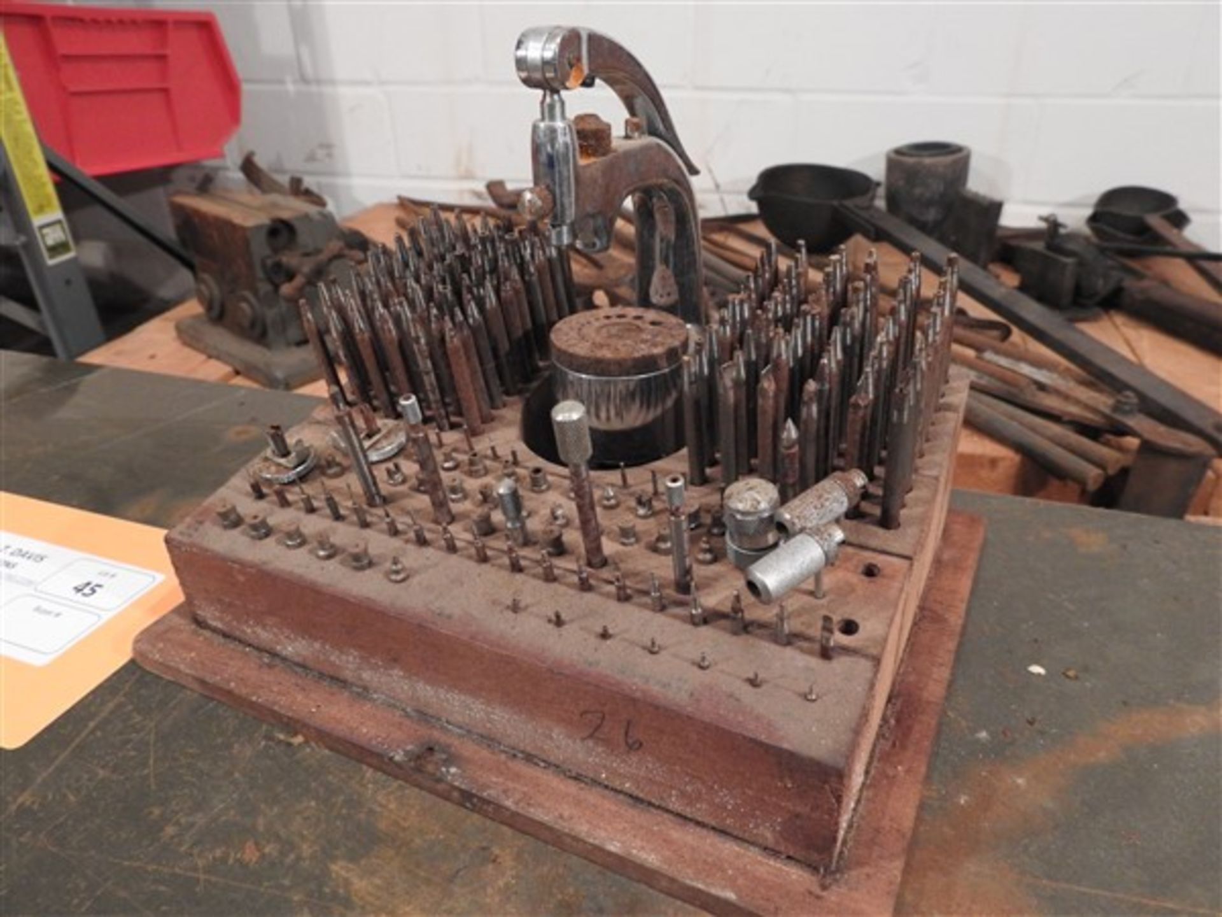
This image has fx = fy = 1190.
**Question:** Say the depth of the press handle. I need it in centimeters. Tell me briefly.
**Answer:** Roughly 42.6 cm.

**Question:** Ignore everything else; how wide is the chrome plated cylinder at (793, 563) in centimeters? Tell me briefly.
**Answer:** Somewhere near 1.4 cm.

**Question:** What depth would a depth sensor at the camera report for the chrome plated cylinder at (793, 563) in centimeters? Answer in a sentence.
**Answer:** The depth is 38.5 cm.

